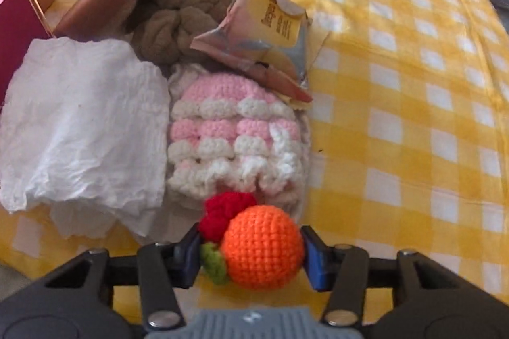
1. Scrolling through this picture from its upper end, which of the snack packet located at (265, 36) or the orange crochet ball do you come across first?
the snack packet
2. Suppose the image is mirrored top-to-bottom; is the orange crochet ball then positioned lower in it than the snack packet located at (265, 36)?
no
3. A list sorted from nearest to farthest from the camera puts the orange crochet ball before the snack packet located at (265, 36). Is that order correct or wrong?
correct
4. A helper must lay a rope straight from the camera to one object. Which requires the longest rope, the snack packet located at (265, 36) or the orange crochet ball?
the snack packet
